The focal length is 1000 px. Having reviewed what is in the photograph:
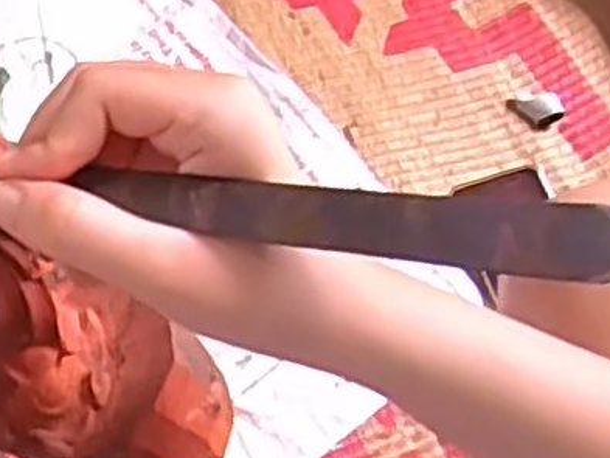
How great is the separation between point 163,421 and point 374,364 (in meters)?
0.11

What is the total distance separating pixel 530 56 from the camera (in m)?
0.83

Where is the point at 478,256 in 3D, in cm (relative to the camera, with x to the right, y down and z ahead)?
(4.4, 0.7, 26.2)

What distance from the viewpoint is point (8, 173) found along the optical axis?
27.4 cm

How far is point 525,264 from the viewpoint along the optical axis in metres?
0.26

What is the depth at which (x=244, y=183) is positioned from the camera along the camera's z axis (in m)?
0.28

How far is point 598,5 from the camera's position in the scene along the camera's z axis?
2.747 ft

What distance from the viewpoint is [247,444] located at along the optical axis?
70.8cm

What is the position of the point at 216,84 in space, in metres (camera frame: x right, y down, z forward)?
(-0.025, -0.040, 0.275)

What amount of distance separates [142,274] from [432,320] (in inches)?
3.66

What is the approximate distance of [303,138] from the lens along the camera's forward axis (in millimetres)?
786

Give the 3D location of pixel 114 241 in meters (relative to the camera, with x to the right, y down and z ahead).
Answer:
(-0.051, 0.003, 0.265)

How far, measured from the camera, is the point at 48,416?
0.37 metres

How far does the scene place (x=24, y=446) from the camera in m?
0.37
